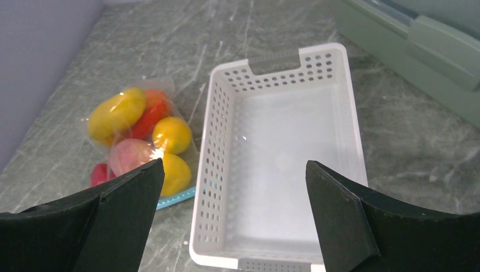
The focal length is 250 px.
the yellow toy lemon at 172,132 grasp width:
6.5 cm.
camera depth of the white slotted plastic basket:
42.8 cm.
